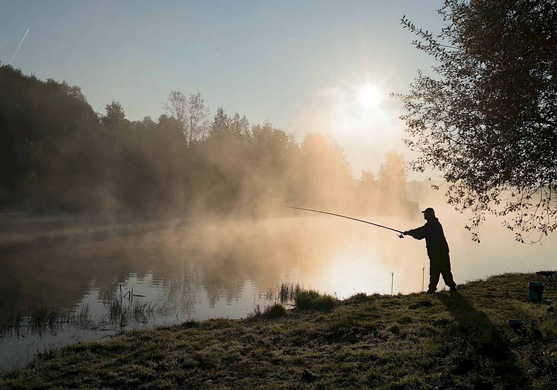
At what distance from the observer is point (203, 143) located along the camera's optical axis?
7524cm

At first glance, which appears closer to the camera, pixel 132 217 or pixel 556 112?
pixel 556 112

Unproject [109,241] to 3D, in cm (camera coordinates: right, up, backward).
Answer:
(-1306, -362, -3418)

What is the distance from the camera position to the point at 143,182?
60.5m

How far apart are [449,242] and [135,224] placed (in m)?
33.8

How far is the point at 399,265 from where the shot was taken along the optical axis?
89.6 feet

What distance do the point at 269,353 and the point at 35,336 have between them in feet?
20.6

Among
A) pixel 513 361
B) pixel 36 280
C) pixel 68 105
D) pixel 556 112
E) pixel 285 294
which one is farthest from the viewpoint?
pixel 68 105

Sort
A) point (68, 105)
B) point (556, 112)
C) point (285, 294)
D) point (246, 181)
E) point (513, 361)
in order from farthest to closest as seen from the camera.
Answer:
point (246, 181)
point (68, 105)
point (285, 294)
point (556, 112)
point (513, 361)

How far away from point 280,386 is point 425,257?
88.1ft

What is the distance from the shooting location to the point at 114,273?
20852mm

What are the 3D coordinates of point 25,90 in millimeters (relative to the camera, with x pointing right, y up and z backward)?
(-29459, 12219, -51506)

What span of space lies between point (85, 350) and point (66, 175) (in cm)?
4783

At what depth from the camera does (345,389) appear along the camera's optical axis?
613cm

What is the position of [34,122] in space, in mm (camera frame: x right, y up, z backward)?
(-27220, 8140, -49414)

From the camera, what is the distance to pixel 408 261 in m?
29.2

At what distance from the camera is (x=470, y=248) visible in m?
37.3

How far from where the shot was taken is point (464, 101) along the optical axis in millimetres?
9269

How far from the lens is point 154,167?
6183 cm

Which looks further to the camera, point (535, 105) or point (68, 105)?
point (68, 105)

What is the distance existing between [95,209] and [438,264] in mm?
48856

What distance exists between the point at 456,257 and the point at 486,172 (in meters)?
24.4

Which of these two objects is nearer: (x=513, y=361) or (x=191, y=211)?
(x=513, y=361)
